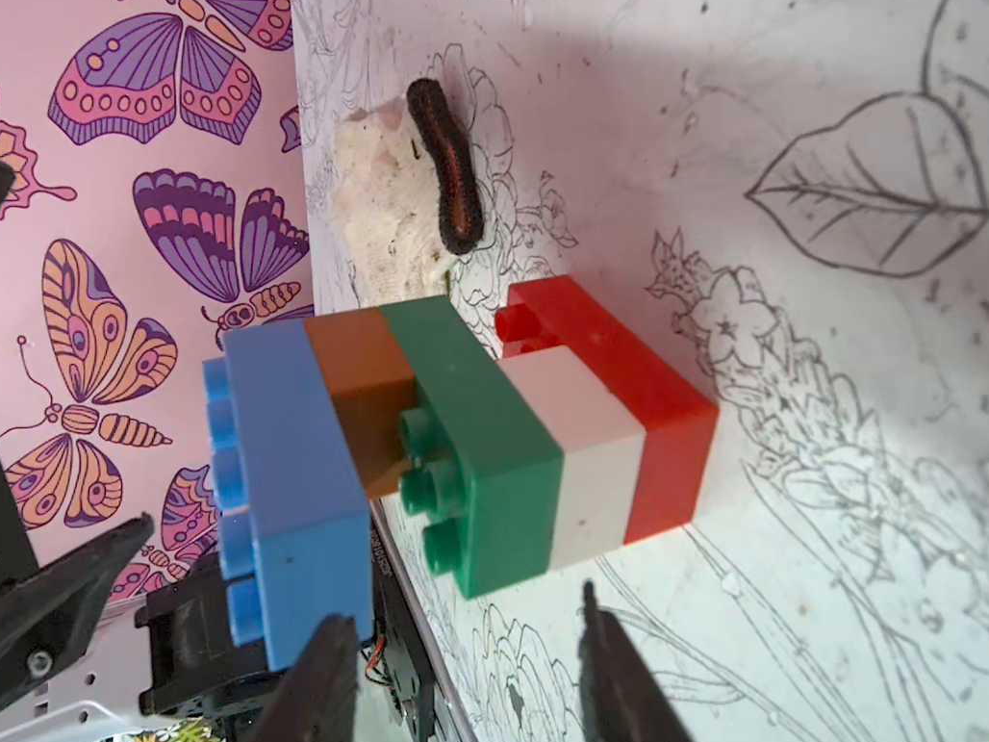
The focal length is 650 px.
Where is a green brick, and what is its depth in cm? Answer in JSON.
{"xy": [482, 480], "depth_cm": 11.9}
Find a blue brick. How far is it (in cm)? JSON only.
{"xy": [290, 489], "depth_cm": 11.3}
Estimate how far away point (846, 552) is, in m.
0.11
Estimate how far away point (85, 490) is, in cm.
68.5
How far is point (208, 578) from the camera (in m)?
0.43
